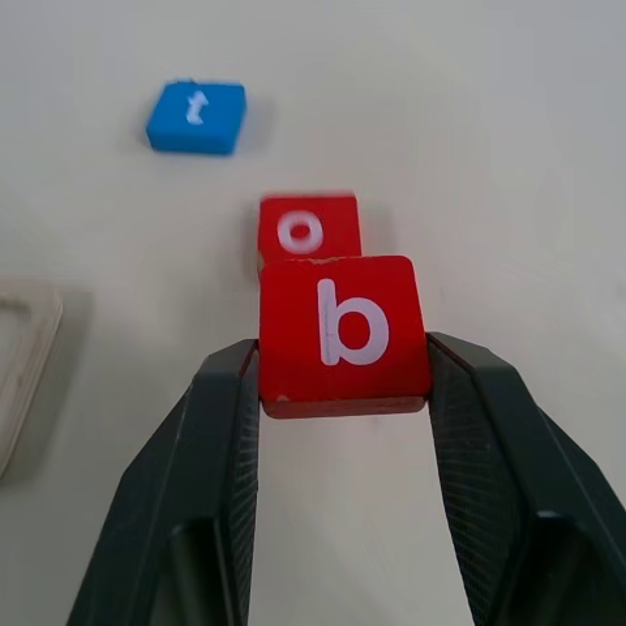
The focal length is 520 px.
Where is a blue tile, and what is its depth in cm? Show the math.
Pixel: (197, 116)
Edges: (152, 114), (241, 120)
Size in the image = √((241 - 152)² + (120 - 114)²) = 89 px
Actual size ≈ 3.3 cm
Distance = focal length × actual size / size in the image = 520 × 3.3 / 89 = 19.3 cm
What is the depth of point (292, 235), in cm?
15.9
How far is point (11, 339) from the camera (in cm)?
15.0
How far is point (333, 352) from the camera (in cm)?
9.8
